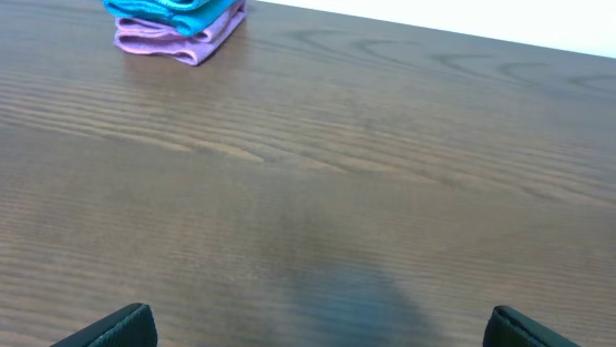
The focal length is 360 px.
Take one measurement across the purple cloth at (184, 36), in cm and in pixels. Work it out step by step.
Real span ≈ 13.8 cm
Endpoints: (119, 47), (234, 28)
Span in pixels = √((234 − 119)² + (47 − 28)²) = 117 px
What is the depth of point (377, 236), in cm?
27.8
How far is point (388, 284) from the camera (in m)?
0.251
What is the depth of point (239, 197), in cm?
28.6
